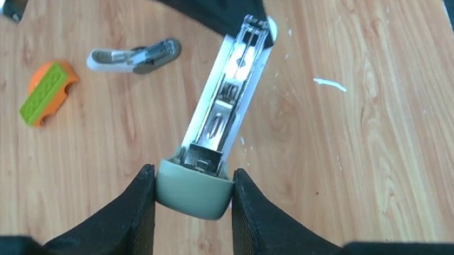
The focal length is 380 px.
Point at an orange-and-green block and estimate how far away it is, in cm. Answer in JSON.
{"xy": [49, 92], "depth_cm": 52.4}
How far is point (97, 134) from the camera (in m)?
0.512
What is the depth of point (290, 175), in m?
0.378
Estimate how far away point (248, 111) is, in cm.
40.9
